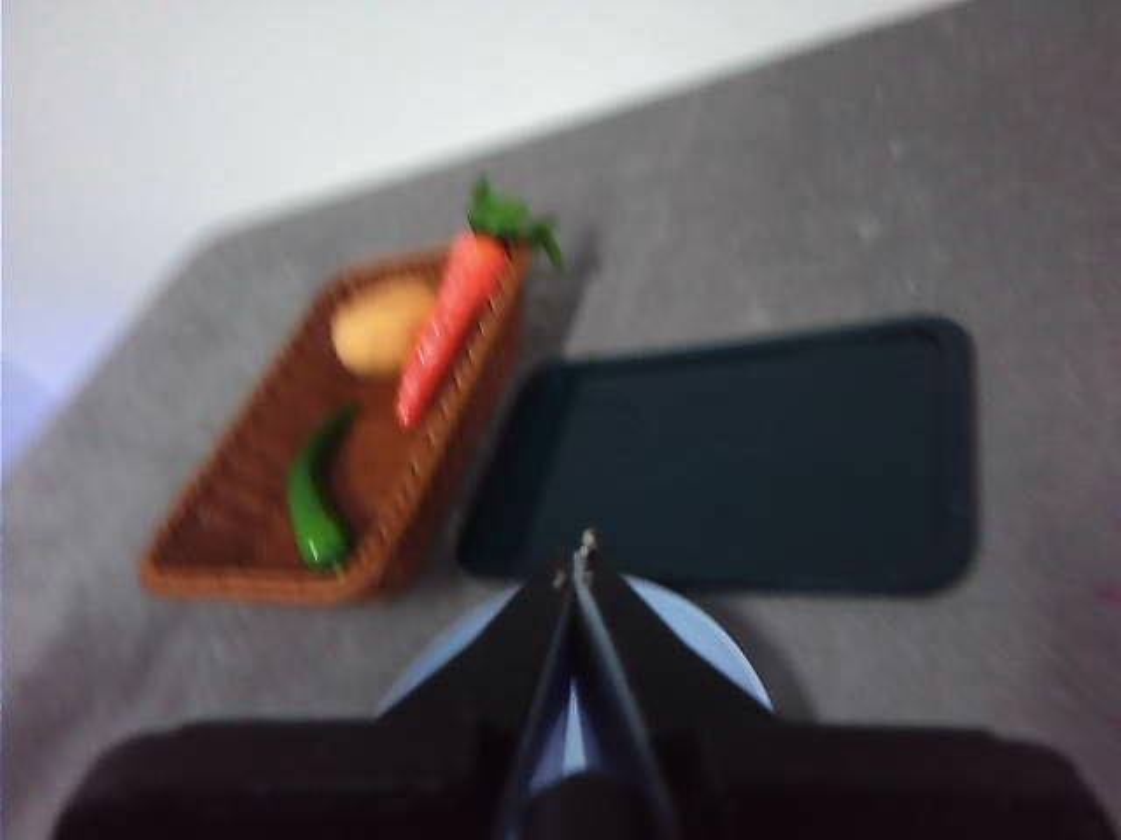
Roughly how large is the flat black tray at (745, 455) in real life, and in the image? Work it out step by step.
Real size ≈ 26.7 cm
Edges: (491, 455), (976, 455)
Size in the image = 976 − 491 = 485 px
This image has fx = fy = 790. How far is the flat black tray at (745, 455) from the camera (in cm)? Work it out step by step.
Depth = focal length × real size / size in the image = 790 × 26.7 / 485 = 43.5 cm
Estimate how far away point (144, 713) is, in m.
0.486
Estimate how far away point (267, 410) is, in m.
0.546
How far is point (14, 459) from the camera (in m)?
0.819
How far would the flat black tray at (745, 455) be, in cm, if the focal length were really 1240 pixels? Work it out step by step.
Depth = focal length × real size / size in the image = 1240 × 26.7 / 485 = 68.3 cm
